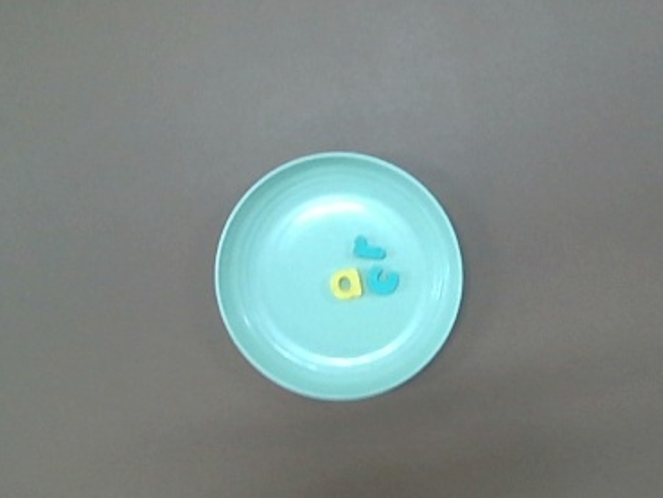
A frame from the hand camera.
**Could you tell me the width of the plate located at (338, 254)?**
roughly 19.7cm

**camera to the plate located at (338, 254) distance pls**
roughly 57.2cm

